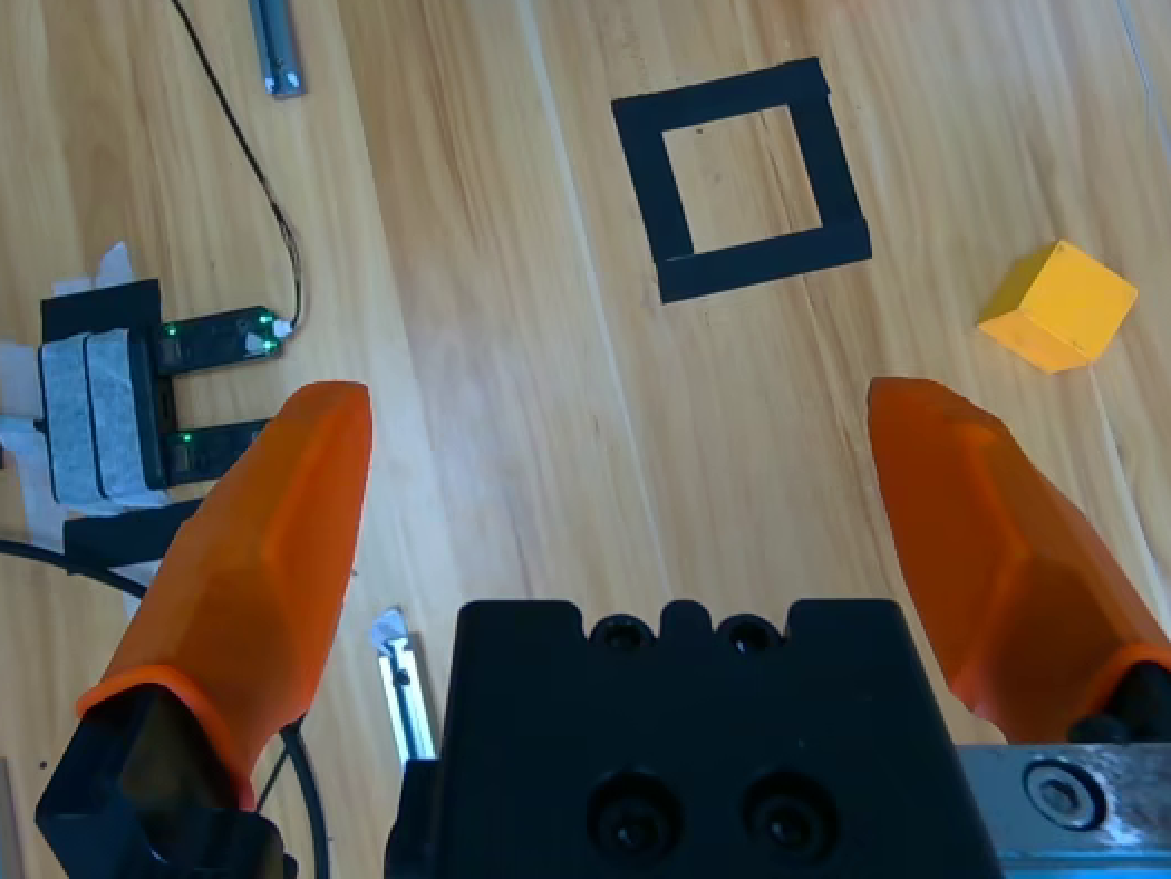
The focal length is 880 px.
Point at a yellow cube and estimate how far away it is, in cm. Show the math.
Pixel: (1060, 308)
Edge pixels: (1009, 276), (1108, 341)
Span in the image = sqrt((1108 - 1009)^2 + (341 - 276)^2) = 118 px
Physical span: about 4.9 cm
Distance = focal length * physical span / span in the image = 880 * 4.9 / 118 = 36.5 cm
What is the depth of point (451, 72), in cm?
42.1
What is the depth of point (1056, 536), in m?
0.104
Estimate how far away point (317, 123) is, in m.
0.417
